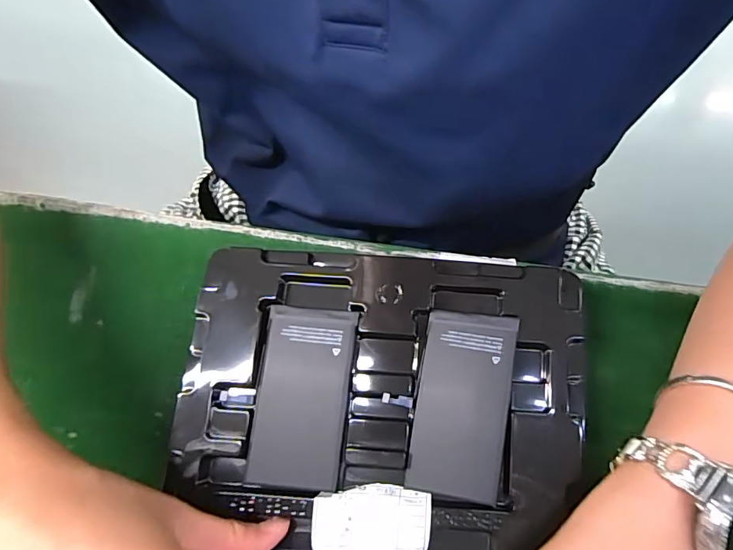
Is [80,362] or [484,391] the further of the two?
[80,362]

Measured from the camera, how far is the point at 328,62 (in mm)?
217

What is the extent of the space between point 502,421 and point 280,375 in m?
0.125

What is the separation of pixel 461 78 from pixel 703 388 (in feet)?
0.585

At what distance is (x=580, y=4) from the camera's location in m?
0.173

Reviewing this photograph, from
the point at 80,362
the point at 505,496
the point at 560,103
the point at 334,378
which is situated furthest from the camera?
the point at 80,362

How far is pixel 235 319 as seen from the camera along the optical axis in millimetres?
280

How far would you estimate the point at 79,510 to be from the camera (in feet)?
0.641

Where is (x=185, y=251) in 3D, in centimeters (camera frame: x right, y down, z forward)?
(-11.5, -1.4, 33.7)

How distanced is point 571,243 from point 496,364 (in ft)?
0.851

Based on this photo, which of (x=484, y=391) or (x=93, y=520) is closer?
(x=93, y=520)

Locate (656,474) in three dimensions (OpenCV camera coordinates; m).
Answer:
(0.123, 0.085, 0.183)

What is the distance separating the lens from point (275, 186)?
1.172 ft

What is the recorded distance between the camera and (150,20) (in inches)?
11.01

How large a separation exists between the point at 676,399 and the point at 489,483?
0.336 ft

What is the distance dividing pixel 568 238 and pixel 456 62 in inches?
12.50

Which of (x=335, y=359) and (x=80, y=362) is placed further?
(x=80, y=362)

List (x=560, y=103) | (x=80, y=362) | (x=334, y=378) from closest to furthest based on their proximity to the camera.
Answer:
1. (x=560, y=103)
2. (x=334, y=378)
3. (x=80, y=362)

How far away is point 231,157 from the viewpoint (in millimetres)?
371

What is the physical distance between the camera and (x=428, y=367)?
0.860ft

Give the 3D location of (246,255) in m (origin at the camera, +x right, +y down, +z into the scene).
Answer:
(-0.067, -0.011, 0.291)

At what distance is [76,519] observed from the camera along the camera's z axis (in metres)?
0.192

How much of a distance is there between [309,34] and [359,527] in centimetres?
23.3
